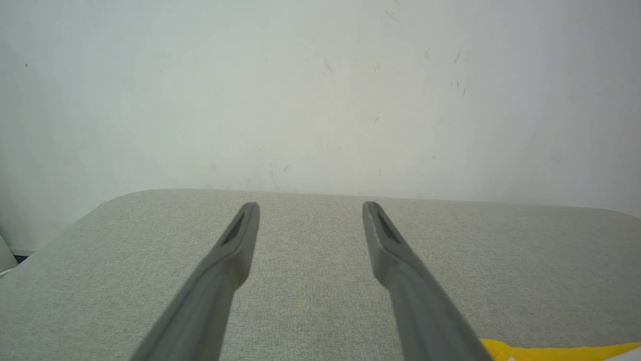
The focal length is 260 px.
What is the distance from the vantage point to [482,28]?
19.11 inches

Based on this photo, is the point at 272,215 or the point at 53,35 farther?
the point at 53,35

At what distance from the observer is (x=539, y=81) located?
534mm

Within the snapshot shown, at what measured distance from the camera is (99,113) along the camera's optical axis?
55.7cm

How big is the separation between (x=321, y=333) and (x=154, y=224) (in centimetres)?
29.5

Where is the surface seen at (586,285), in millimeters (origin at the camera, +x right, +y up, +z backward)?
(293, -117, -270)

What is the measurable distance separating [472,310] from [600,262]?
0.21m

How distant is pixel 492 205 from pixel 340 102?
1.155 feet

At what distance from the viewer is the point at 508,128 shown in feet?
1.92

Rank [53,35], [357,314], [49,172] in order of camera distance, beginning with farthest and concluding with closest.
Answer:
[49,172] > [53,35] > [357,314]

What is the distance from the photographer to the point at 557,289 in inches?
10.50

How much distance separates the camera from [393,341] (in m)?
0.22

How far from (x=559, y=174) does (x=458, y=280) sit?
0.60 metres

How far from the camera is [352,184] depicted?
0.65m

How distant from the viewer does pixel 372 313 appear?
23.8 centimetres

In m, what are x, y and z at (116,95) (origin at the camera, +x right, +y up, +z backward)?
(-0.448, 0.186, -0.538)

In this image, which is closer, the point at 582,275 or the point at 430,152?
the point at 582,275
